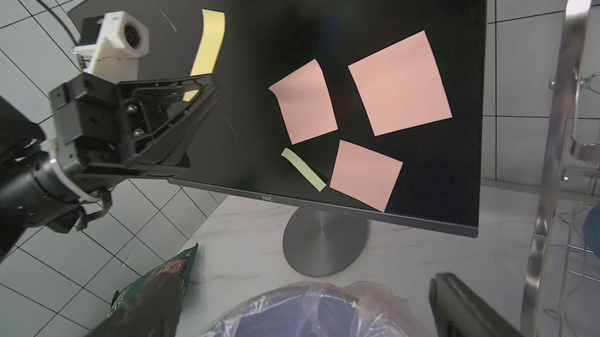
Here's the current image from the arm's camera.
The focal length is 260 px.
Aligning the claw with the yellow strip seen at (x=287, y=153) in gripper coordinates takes 32 millimeters left and 103 millimeters down.
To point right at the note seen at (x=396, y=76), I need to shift 85 millimeters right and 24 millimeters up.
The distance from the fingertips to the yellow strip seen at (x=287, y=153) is 289 millimeters.
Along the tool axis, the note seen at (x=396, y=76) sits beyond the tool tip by 192 millimeters.
